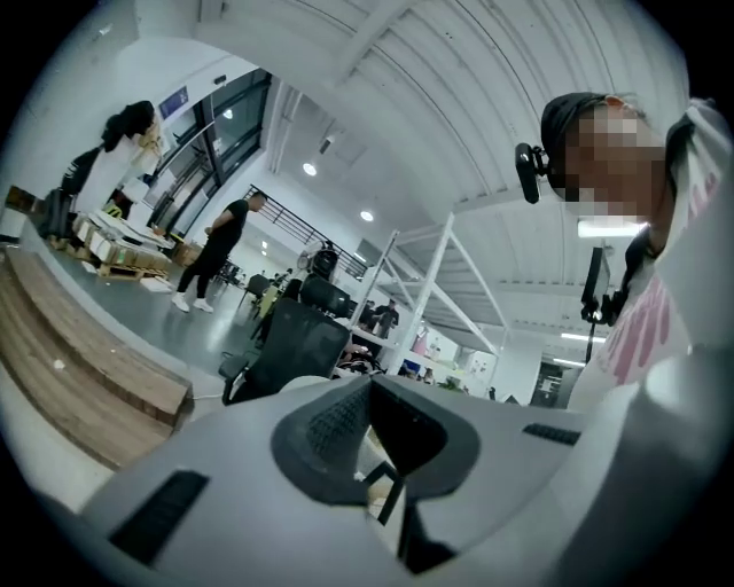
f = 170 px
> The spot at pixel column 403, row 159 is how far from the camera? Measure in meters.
Roughly 1.42 m
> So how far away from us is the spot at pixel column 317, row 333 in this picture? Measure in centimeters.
Roughly 101 cm
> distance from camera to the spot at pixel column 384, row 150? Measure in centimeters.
Roughly 137 cm
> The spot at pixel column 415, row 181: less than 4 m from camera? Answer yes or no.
Yes
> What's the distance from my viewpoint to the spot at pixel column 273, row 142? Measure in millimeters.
Roughly 3974 mm
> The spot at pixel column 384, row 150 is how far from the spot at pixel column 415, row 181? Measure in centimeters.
Roughly 45 cm
